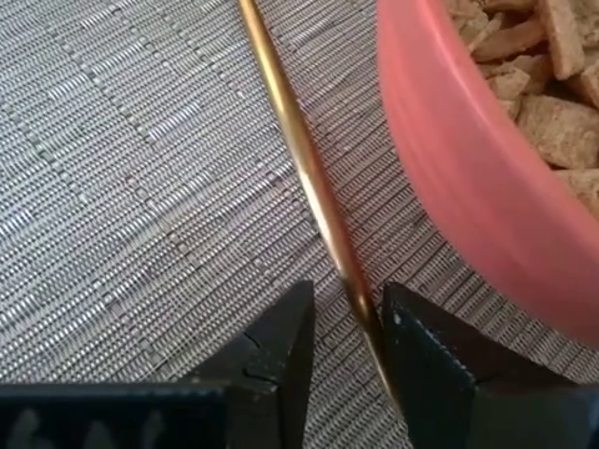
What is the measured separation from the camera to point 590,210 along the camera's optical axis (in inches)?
3.14

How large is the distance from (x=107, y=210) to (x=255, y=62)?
60 mm

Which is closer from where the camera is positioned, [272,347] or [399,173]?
[272,347]

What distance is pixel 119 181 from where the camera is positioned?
0.355 ft

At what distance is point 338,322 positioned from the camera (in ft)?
0.34

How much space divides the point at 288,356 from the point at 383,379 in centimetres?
4.6

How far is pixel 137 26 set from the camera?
12.2 cm

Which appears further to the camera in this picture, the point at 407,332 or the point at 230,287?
the point at 230,287

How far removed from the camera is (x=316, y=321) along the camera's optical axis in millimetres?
104

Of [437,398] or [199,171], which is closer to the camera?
[437,398]

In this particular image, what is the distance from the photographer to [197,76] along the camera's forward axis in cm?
11.9

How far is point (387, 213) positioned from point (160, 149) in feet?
0.21

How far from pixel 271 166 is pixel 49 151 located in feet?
0.19

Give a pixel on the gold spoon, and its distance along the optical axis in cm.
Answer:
[311, 188], 11.2 cm

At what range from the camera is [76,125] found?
4.39 inches

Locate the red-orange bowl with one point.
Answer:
[496,213]

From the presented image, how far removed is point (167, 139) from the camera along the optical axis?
113 mm

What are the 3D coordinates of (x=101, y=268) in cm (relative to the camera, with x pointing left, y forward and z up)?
(4.9, 10.2, -1.1)

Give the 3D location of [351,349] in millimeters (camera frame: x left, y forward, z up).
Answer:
(-13, 102, -32)
